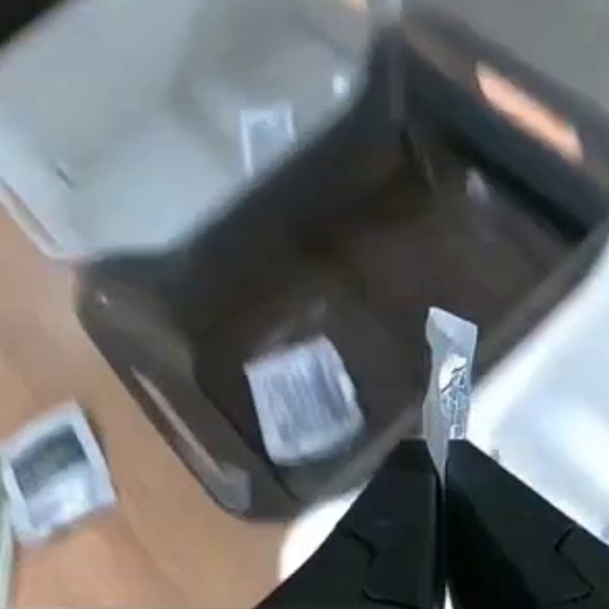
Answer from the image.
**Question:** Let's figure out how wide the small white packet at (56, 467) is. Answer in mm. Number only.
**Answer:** 49

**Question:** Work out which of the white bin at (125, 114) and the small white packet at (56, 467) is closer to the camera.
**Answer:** small white packet

